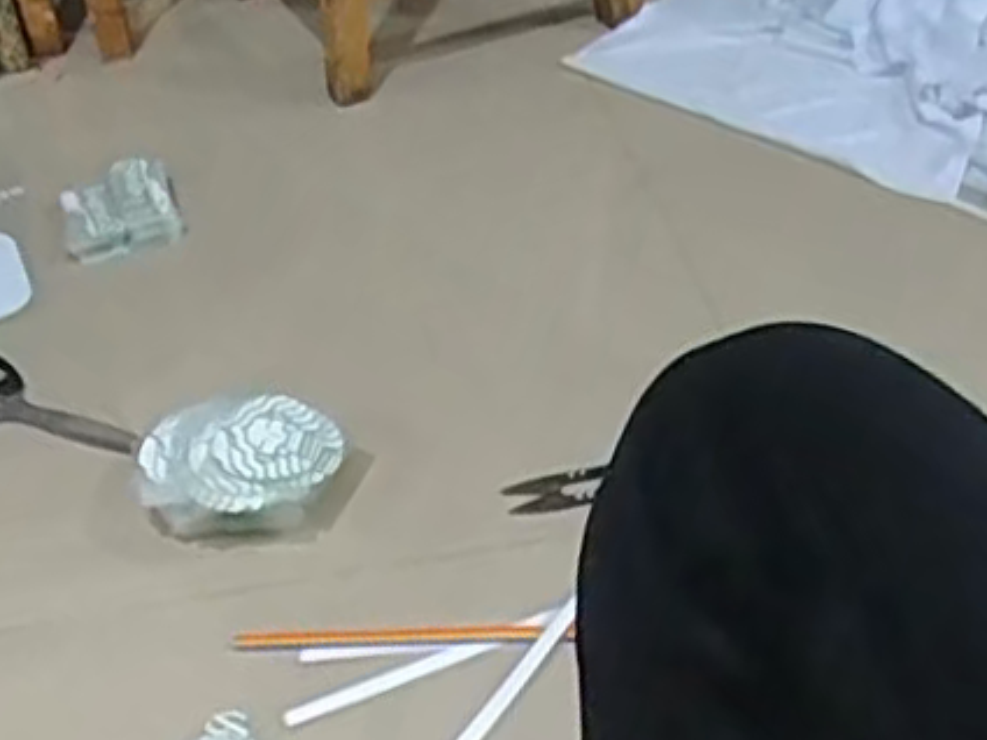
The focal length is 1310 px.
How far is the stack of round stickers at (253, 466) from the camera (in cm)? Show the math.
Opposite edges: (136, 477), (347, 453)
Real size ~ 13.3 cm
Size in pixels = sqrt((347 - 136)**2 + (477 - 453)**2) = 212 px
Depth = focal length * real size / size in pixels = 1310 * 13.3 / 212 = 82.2 cm
